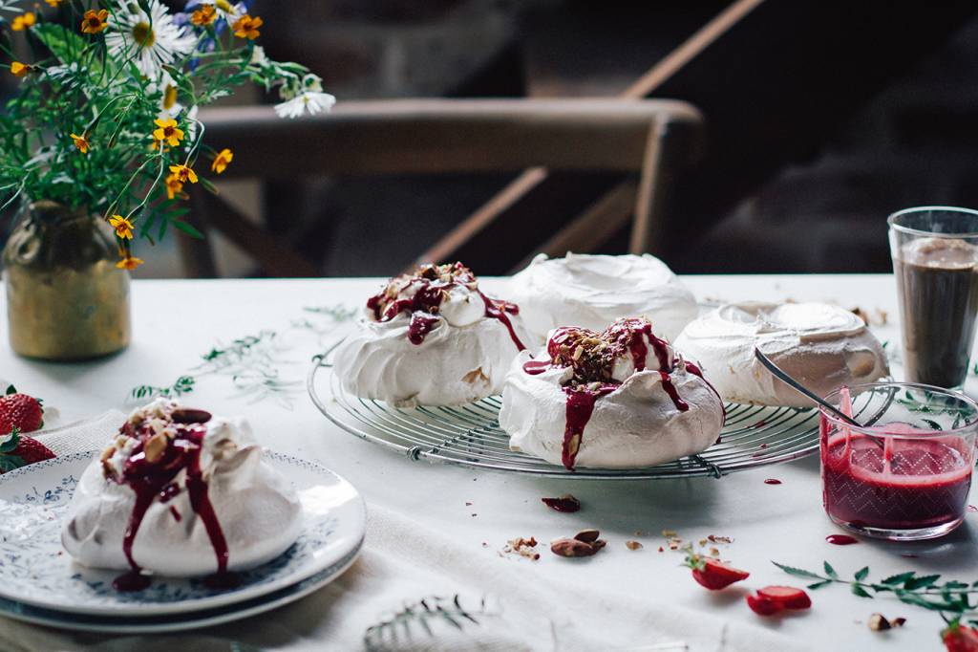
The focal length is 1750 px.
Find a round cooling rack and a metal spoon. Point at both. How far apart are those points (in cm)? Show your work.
Round cooling rack: at (494, 444), depth: about 90.1 cm
Metal spoon: at (802, 388), depth: about 83.2 cm
Offset across the image: about 15.0 cm
Depth offset = 90.1 - 83.2 = 6.9 cm
Straight-line distance = sqrt(offset across the image^2 + depth offset^2) = sqrt(15.0^2 + 6.9^2) = 16.5 cm
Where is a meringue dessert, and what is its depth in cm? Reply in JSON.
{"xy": [180, 500], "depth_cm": 74.4}
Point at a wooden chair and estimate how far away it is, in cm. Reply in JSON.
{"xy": [455, 150], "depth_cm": 146.2}
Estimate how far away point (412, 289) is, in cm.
95.5
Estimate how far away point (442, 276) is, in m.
0.974
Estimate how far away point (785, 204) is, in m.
1.814
